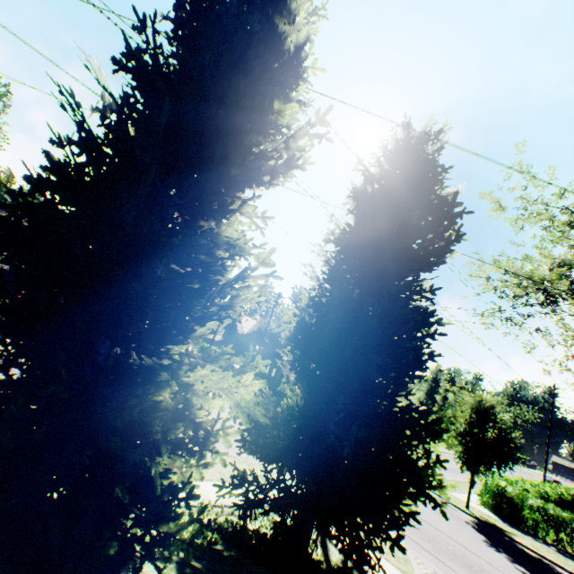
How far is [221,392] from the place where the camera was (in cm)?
390

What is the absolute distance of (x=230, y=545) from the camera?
5605 mm

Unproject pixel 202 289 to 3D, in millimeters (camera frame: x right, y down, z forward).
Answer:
(-1265, 33, 4285)

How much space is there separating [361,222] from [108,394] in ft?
22.2

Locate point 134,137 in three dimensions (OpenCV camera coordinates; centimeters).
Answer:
(-217, -213, 409)

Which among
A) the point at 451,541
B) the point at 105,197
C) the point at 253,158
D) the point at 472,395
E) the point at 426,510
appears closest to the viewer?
the point at 105,197

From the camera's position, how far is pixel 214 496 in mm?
7617

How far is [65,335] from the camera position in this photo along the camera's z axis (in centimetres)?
384

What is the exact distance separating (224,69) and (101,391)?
13.9 feet

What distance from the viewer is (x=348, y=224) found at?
7.81 metres

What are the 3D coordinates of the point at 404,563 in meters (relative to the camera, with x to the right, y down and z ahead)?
(3.15, 7.45, 7.72)

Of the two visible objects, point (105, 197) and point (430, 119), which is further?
point (430, 119)

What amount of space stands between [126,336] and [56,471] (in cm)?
172

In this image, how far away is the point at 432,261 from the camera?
8000 millimetres

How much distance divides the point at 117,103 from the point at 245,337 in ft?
207

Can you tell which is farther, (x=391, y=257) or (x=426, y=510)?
(x=426, y=510)

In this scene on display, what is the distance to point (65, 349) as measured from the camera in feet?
12.4

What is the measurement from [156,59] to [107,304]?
375 centimetres

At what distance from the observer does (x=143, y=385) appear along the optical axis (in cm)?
412

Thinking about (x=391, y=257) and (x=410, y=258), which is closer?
(x=391, y=257)

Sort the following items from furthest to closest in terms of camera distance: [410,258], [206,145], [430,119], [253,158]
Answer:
[430,119], [410,258], [253,158], [206,145]

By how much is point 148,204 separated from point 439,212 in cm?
641

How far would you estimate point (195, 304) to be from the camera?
391cm
